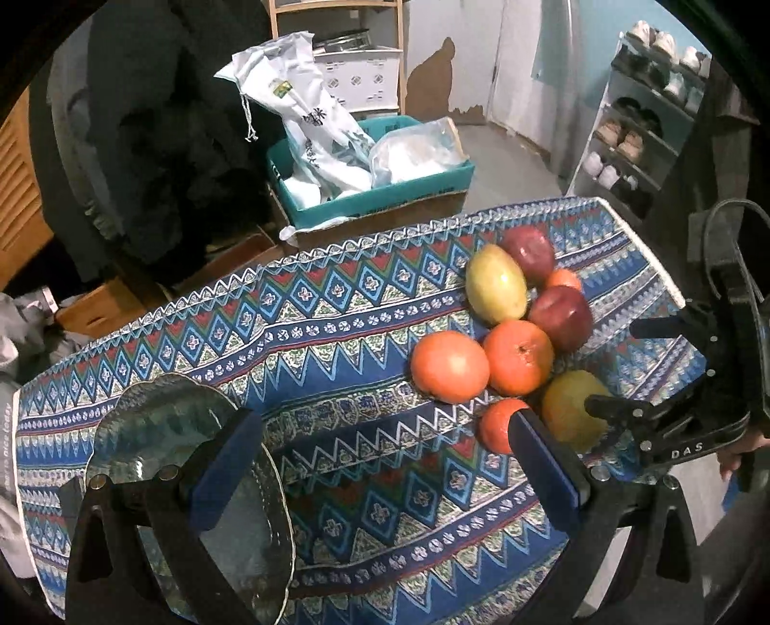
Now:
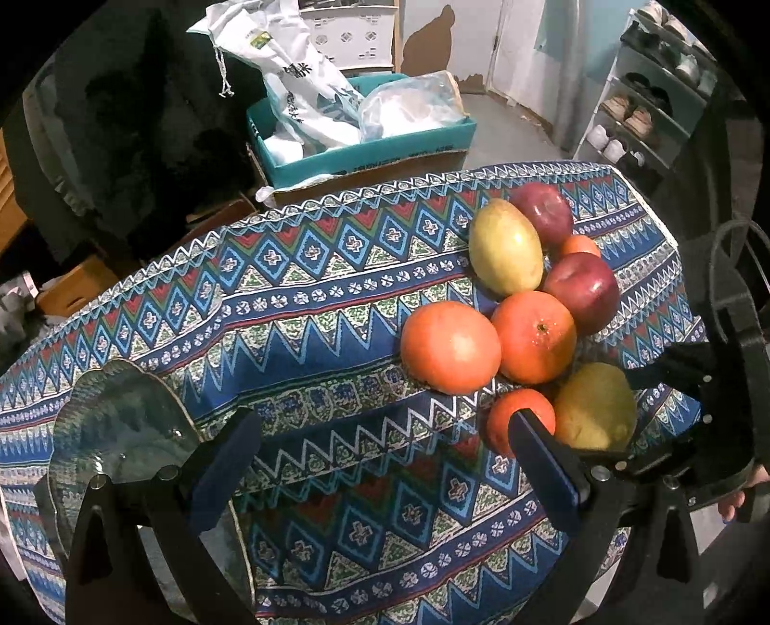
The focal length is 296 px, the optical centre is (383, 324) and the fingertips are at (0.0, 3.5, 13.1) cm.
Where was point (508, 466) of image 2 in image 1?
[499, 462]
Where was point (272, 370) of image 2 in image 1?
[308, 385]
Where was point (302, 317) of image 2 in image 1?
[331, 343]
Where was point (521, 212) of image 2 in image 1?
[509, 254]
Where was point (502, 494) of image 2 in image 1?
[495, 485]
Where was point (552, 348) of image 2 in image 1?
[532, 366]
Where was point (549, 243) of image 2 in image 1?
[534, 279]
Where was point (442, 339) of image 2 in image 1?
[443, 360]
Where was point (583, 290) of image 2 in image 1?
[561, 319]
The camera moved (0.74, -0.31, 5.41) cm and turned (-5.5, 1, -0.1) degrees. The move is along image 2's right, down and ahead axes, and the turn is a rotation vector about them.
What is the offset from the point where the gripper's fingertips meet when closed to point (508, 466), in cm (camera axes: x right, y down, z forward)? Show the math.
Match in image 1: (499, 462)
Lens distortion: large, but it has little effect on this depth
With the camera's turn undone = (499, 462) rotated by (5.5, -1, 0.1) degrees = (489, 428)
Shift in y = 428 - 466 = -38 px
Pixels from centre = 428 - 324 = 104 px
Depth = (focal length × move down - pixels from centre × move ahead) / shift = (296 × (-0.31) - 104 × 5.41) / (-38) = (-91.76 - 562.64) / (-38) = -654.4 / (-38) = 17.2 cm
Right of the camera ≈ 8.6 cm
Down from the camera ≈ 9.7 cm
Offset = (right, down, depth) - fingertips = (8.6, 9.7, 17.2) - (0.0, 3.5, 13.1) = (8.6, 6.2, 4.1) cm
Between the fingers? no
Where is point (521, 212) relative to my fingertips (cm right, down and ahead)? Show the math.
Match in image 1: (509, 254)
Lens distortion: too large to triangulate
Depth ≈ 22.7 cm
Right of the camera ≈ 12.2 cm
Down from the camera ≈ -9.9 cm
Offset = (right, down, depth) - fingertips = (12.2, -9.9, 22.7) - (0.0, 3.5, 13.1) = (12.2, -13.4, 9.6) cm
Between the fingers? no
